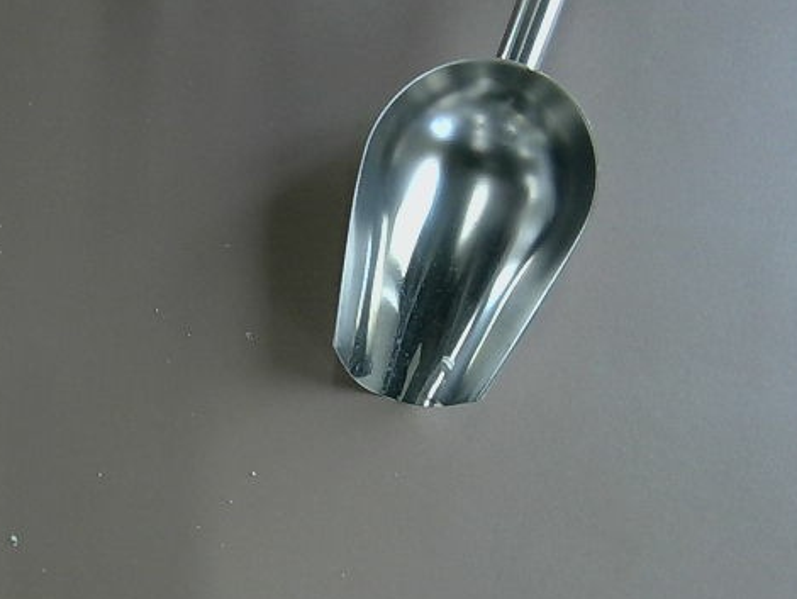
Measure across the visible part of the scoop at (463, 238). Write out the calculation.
Actual size ≈ 17.6 cm
Endpoints: (426, 405), (515, 4)
Apparent size = √((515 − 426)² + (405 − 4)²) = 411 px
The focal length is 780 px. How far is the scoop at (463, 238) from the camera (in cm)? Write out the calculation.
Depth = focal length × actual size / apparent size = 780 × 17.6 / 411 = 33.4 cm
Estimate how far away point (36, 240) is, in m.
0.365
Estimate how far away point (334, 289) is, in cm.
36.6
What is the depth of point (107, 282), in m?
0.365
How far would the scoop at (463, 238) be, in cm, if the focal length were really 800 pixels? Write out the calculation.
Depth = focal length × actual size / apparent size = 800 × 17.6 / 411 = 34.3 cm
